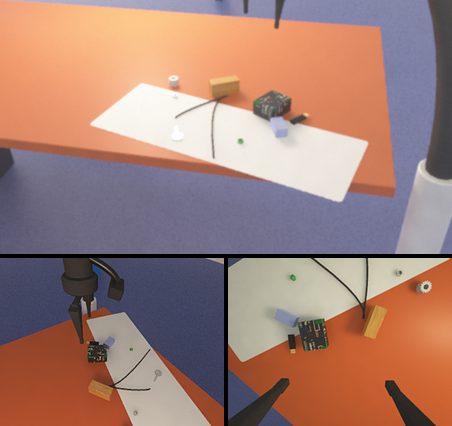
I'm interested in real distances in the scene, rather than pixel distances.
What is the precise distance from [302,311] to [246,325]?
166 millimetres

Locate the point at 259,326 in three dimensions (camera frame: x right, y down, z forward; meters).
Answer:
(-0.223, -0.043, 0.332)

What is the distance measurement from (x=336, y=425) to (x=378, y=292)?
43.7cm

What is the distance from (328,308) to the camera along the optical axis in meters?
0.315

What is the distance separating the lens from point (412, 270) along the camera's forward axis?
28.7 centimetres

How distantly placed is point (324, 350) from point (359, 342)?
10.2 cm

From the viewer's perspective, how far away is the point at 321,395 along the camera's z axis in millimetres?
380

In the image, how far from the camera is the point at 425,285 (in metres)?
0.285

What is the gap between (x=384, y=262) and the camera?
285 millimetres

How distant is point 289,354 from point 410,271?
1.261 feet

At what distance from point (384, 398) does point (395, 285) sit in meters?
0.328

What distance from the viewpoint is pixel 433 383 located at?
35.8 centimetres

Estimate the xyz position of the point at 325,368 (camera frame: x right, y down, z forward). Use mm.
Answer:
(-44, 79, 357)

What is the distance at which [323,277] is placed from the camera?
0.298m

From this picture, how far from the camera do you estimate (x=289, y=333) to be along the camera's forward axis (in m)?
0.335

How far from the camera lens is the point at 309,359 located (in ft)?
1.155

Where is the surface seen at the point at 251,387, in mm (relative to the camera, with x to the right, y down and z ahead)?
(-283, 145, 381)

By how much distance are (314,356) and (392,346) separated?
0.221 metres
